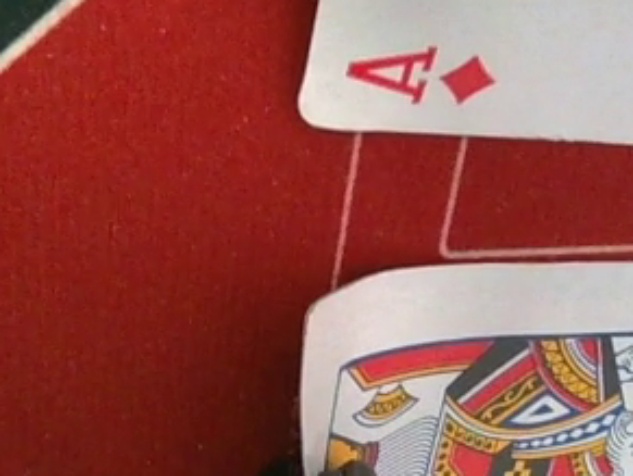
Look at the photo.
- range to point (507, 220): 9.7 cm
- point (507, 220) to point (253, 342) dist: 3.2 cm
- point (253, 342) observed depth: 9.0 cm
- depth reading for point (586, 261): 10.3 cm
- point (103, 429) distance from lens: 8.7 cm
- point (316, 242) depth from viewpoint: 8.8 cm
